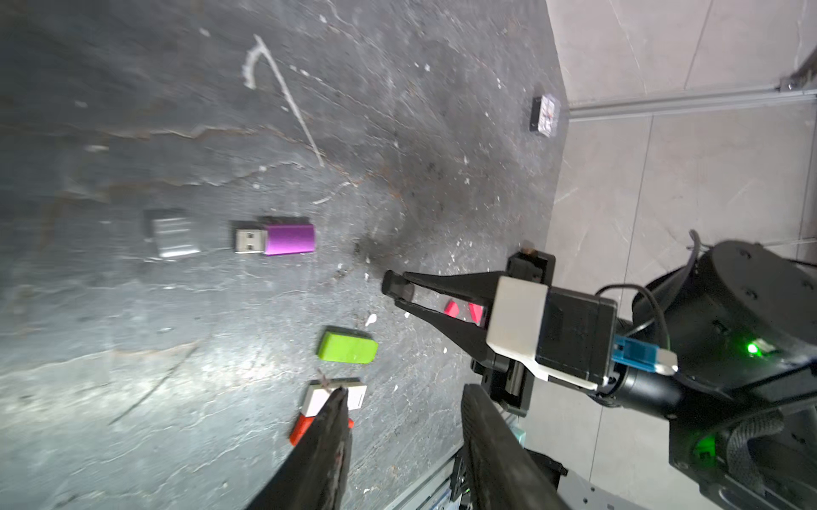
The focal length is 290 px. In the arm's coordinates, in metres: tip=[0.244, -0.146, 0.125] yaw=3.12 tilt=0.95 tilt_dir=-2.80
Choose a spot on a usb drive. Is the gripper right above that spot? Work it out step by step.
Usb drive: at (276, 239)
Spot straight below the gripper: (249, 315)
Gap right in the image ≈ 0.014 m
Gap up in the image ≈ 0.040 m
Image right, in the arm's axes = (cos(yaw), sin(yaw)) = (cos(3.12), sin(3.12)) = (-1.000, 0.022)
Image up, in the arm's axes = (-sin(yaw), cos(yaw)) = (-0.022, -1.000)
Move = gap right * image right + gap up * image up = 0.014 * (-1.000, 0.022) + 0.040 * (-0.022, -1.000) = (-0.015, -0.040) m
Target = tip + move = (0.244, -0.146) + (-0.015, -0.040) = (0.229, -0.186) m
Distance to move = sqrt((-0.015)^2 + (-0.040)^2) = 0.043 m
Lined up (within 0.02 m)? 0.043 >= 0.02, so no
